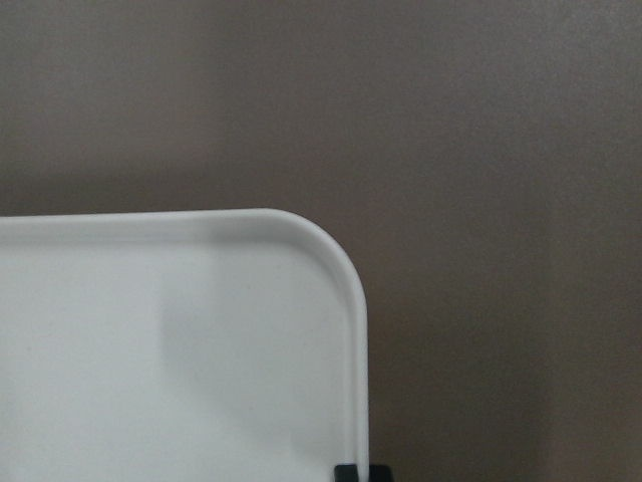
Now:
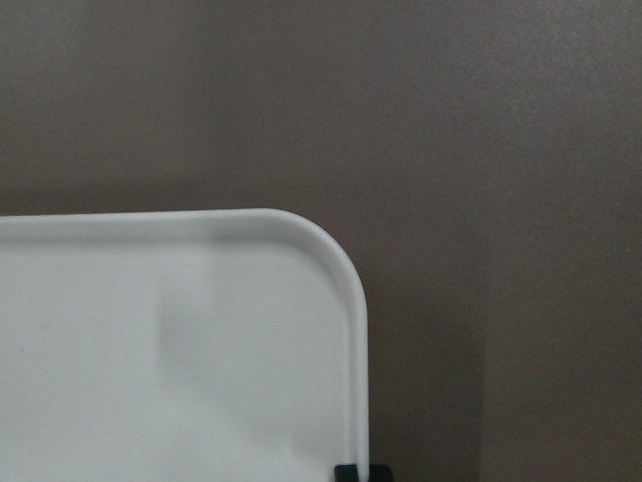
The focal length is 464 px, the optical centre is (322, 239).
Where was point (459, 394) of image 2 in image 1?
[550, 388]
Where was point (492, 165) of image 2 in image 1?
[569, 173]
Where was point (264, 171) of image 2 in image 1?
[349, 188]
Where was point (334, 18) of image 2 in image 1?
[409, 45]
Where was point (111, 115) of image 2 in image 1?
[201, 144]
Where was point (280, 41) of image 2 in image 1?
[358, 68]
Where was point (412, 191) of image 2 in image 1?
[493, 201]
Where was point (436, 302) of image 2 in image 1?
[523, 304]
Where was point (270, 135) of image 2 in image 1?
[353, 155]
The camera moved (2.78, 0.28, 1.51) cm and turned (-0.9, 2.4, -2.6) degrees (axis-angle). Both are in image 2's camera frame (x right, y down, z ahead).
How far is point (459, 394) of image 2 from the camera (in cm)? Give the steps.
Match in image 1: (550, 388)
Lens distortion: small
With the camera's turn undone = (550, 388) rotated by (0.9, -2.4, 2.6) degrees = (519, 387)
Parallax in x = 519 - 459 = 60 px
Pixels from centre = 519 - 322 = 197 px
Depth = (focal length * move right - pixels from centre * move ahead) / parallax = (464 * 2.78 - 197 * 1.51) / 60 = (1289.92 - 297.47) / 60 = 992.45 / 60 = 16.5 cm
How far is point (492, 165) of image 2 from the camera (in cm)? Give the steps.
Match in image 1: (569, 173)
Lens distortion: small
With the camera's turn undone = (569, 173) rotated by (0.9, -2.4, 2.6) degrees = (548, 178)
Parallax in x = 548 - 492 = 56 px
Pixels from centre = 548 - 322 = 226 px
Depth = (focal length * move right - pixels from centre * move ahead) / parallax = (464 * 2.78 - 226 * 1.51) / 56 = (1289.92 - 341.26) / 56 = 948.66 / 56 = 16.9 cm
